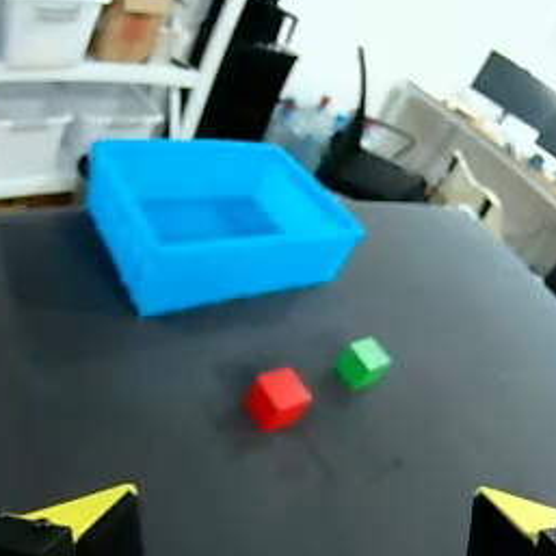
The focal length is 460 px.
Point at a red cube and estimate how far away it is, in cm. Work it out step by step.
Position in the image: (278, 401)
Opposite edges: (251, 416), (302, 382)
Size in pixels = sqrt((302 - 251)^2 + (416 - 382)^2) = 61 px
Actual size: about 4.4 cm
Depth = focal length * actual size / size in pixels = 460 * 4.4 / 61 = 33.2 cm
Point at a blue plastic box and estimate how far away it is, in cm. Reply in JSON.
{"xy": [206, 219], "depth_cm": 46.8}
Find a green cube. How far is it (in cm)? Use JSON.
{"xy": [364, 360], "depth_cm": 37.8}
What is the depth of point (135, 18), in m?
1.059
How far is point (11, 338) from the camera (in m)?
0.277
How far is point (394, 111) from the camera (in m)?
2.689
